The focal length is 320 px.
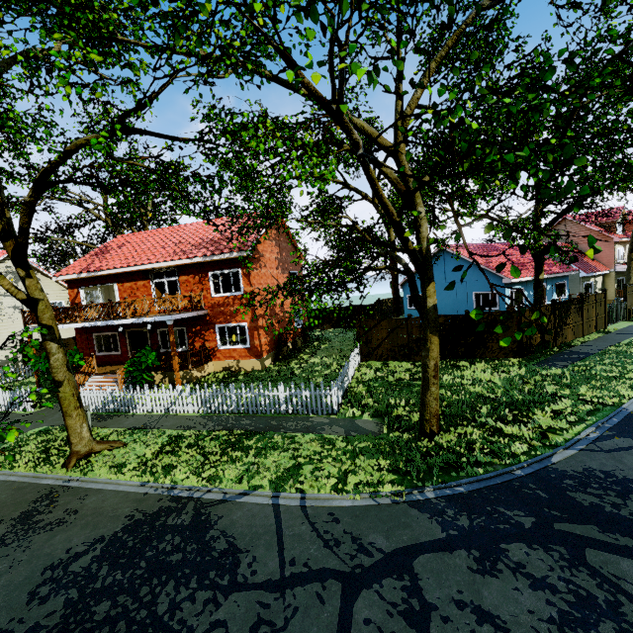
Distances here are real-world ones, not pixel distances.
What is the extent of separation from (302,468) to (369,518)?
2.36 meters

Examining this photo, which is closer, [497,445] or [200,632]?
[200,632]

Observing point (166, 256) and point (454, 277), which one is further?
point (454, 277)

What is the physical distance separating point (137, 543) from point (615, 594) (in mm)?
7962

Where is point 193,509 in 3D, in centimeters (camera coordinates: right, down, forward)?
(-277, 435, 712)

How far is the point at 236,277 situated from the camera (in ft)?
58.0

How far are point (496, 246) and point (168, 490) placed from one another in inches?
1233

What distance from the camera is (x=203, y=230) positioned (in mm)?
20719

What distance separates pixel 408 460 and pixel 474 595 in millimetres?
3653

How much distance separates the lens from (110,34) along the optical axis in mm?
8312

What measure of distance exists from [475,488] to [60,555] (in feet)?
28.0

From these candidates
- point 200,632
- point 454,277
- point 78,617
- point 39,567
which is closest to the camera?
point 200,632

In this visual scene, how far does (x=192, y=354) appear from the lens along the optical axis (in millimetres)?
16938

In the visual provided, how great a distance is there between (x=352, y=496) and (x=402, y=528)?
4.24 feet

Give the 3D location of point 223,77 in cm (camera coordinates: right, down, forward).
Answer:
(-243, -620, 822)

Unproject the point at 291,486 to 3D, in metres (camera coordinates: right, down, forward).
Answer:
(-0.60, 4.07, 7.59)

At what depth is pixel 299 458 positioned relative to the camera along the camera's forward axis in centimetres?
859

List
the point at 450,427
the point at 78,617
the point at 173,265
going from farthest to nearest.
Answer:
1. the point at 173,265
2. the point at 450,427
3. the point at 78,617

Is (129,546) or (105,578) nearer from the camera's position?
(105,578)

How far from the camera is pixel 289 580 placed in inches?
203

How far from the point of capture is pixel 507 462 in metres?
7.63

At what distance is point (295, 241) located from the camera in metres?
24.6

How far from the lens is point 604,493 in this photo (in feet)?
21.0
